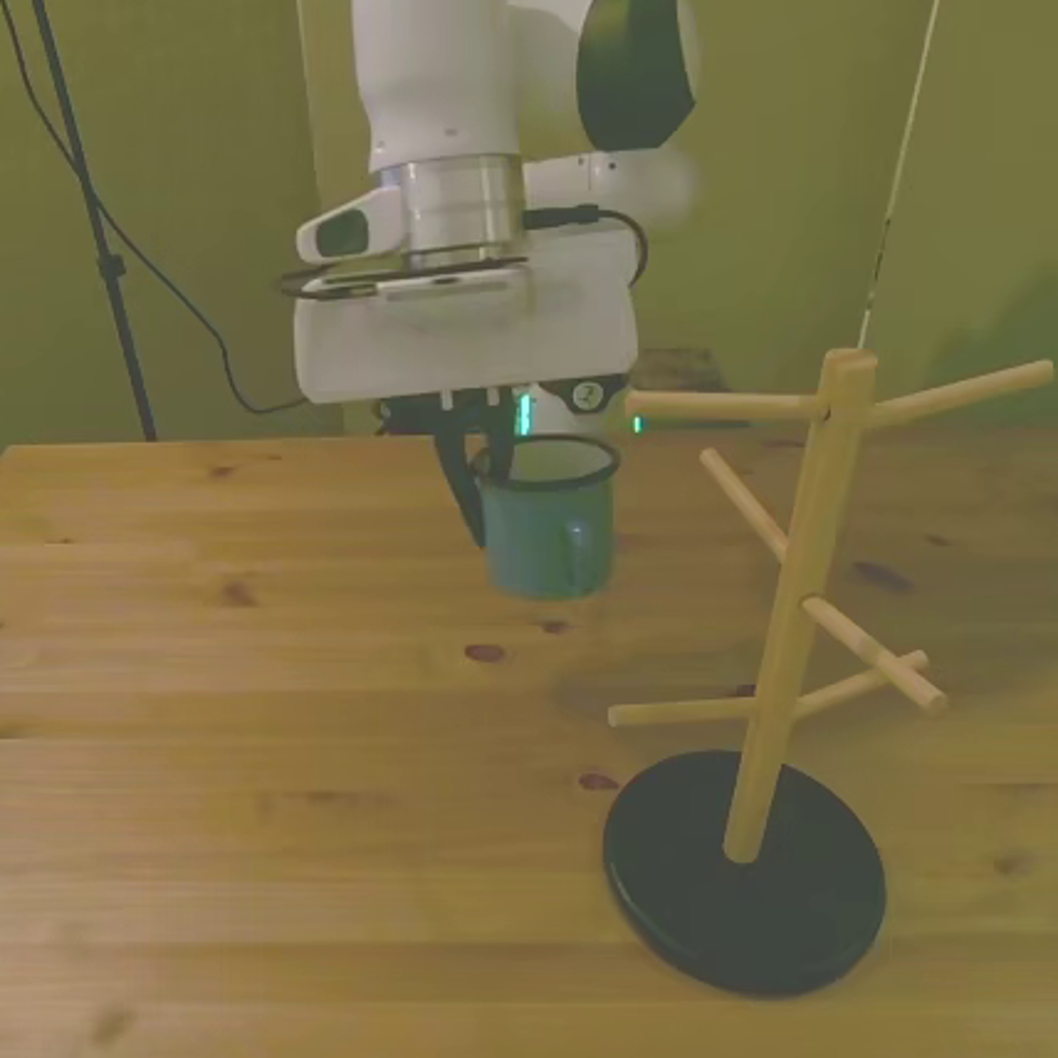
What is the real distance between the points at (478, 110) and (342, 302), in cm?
13.0
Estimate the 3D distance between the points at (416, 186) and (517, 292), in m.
0.083
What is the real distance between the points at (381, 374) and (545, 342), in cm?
9.7
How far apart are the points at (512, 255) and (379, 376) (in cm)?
10.4
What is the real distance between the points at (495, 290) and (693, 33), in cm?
18.3
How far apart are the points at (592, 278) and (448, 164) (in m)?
0.102
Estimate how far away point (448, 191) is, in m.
0.517
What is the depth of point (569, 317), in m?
0.552
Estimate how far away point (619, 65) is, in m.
0.536
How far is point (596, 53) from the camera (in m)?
0.540
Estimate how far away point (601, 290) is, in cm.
54.7
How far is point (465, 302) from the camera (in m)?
0.559
